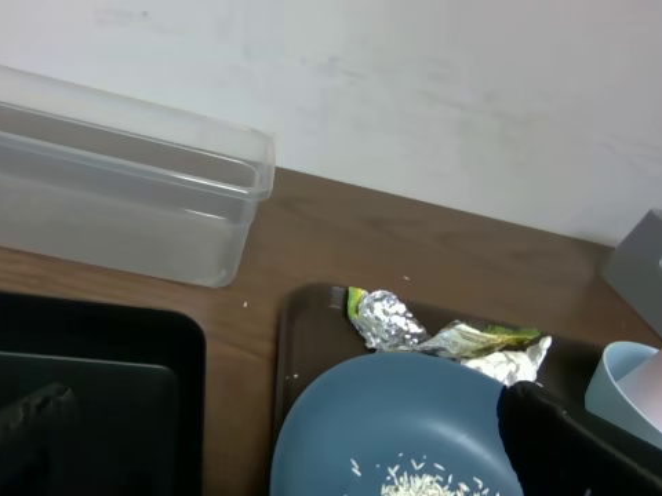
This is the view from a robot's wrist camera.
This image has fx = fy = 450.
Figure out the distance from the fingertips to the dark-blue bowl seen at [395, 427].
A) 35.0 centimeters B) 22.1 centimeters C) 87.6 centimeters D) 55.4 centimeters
B
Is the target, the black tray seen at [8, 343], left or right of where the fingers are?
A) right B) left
B
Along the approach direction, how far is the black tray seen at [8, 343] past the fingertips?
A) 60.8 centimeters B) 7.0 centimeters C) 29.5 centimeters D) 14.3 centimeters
D
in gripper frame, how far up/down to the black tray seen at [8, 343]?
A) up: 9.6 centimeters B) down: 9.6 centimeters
B
